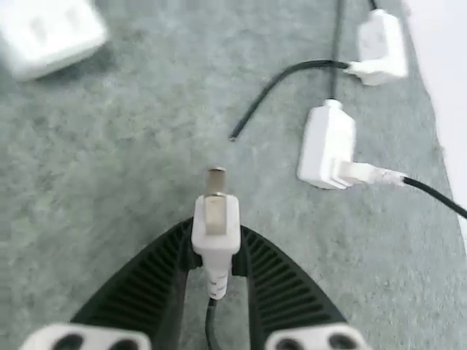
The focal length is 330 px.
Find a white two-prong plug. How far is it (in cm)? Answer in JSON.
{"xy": [381, 65], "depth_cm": 24.7}
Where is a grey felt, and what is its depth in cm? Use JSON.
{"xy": [112, 138], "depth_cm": 13.2}
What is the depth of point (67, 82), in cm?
12.2
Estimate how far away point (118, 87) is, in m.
0.13
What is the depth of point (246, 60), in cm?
18.1
